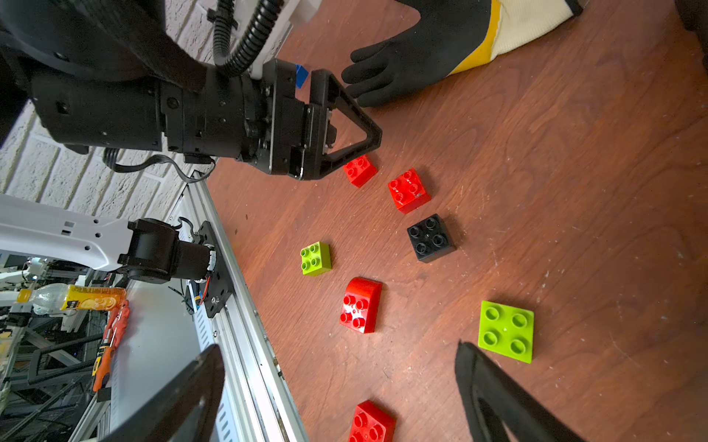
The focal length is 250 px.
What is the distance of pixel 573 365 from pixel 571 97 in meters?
0.19

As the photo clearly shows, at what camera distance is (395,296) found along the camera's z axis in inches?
9.76

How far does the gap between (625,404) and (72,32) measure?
12.97 inches

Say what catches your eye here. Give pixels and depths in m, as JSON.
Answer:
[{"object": "flat lime brick", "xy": [506, 331], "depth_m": 0.174}]

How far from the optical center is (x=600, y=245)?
0.17 m

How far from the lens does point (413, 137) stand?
0.919 ft

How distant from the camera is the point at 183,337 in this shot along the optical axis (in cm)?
47.0

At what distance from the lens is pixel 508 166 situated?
215 mm

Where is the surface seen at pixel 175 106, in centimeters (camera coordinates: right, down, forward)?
(-10.3, -6.4, 15.5)

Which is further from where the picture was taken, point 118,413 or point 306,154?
point 118,413

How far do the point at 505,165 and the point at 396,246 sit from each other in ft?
0.39

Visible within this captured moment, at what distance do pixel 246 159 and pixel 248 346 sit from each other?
281 millimetres

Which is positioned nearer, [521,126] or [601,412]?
[601,412]

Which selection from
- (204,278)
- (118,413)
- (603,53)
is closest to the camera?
(603,53)

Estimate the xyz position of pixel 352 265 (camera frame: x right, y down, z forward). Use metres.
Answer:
(0.013, 0.052, 0.289)

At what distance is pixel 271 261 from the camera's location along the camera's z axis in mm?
380

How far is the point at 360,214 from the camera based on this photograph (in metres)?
0.30

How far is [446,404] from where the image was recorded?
19.9 centimetres
